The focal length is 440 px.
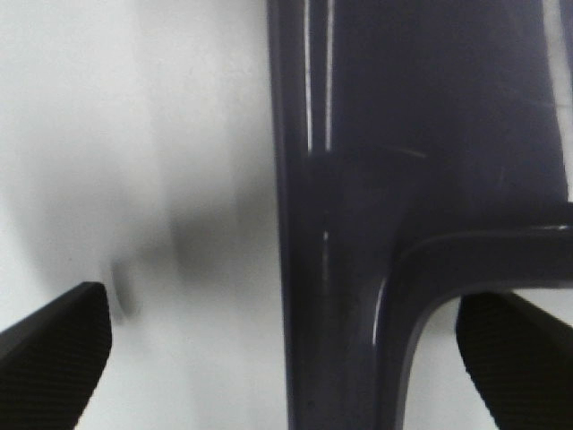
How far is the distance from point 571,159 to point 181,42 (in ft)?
0.345

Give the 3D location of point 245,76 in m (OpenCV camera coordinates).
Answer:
(-0.010, -0.031, 0.115)

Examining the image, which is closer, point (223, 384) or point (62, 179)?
point (62, 179)

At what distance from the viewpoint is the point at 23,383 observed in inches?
3.27

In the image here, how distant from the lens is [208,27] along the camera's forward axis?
0.363ft

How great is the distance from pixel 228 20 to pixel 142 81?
0.028m

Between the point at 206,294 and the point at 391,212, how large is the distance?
0.066 metres

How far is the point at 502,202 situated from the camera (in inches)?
4.81

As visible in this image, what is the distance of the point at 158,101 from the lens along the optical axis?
11.9cm

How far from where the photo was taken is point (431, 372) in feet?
0.506

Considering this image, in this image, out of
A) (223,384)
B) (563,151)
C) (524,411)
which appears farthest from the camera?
(223,384)

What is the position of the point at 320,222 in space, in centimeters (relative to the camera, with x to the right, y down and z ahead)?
(1.0, 0.8, 12.6)

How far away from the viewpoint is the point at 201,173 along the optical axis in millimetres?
127

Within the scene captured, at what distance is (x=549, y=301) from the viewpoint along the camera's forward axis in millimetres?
137

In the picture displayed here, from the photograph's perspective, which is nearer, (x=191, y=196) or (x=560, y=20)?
(x=560, y=20)

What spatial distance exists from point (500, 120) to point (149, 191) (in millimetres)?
98

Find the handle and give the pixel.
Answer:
[341, 269]

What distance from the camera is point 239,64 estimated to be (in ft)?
0.374
